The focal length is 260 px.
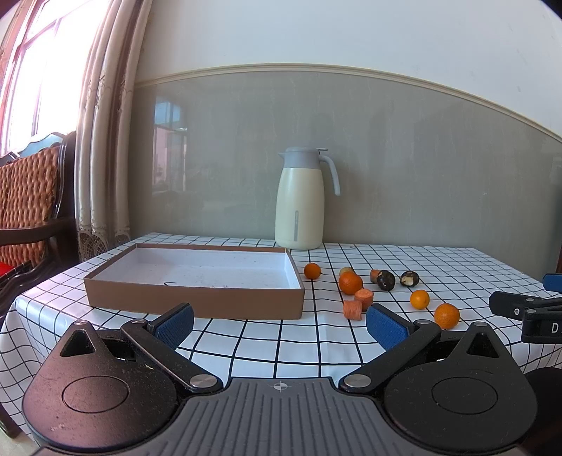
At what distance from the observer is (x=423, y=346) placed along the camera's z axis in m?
0.075

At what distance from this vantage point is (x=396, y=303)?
1.307 feet

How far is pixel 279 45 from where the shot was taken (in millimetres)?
697

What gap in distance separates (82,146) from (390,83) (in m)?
1.031

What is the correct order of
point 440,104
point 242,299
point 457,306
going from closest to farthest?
point 242,299
point 457,306
point 440,104

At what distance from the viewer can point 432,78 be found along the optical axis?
2.217 feet

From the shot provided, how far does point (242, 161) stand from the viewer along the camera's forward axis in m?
0.781

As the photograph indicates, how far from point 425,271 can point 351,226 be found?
11.83 inches

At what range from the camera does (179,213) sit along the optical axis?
32.62 inches

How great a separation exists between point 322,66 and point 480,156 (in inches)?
25.23

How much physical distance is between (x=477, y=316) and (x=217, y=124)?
0.843 meters

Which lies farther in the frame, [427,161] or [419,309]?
[427,161]

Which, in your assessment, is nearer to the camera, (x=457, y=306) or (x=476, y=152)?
(x=457, y=306)

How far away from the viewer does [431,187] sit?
75.2 cm

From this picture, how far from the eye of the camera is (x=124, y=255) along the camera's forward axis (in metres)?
0.456

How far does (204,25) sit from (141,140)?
0.497 metres

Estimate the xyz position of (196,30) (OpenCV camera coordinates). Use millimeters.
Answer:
(-309, -780, 694)

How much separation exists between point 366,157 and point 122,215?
816 millimetres

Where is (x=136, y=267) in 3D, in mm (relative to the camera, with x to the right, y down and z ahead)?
(-304, 52, 494)

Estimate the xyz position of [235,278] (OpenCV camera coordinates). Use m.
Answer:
(-0.084, 0.067, 0.484)

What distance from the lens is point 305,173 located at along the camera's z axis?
0.662 m

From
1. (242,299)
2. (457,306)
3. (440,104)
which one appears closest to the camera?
(242,299)
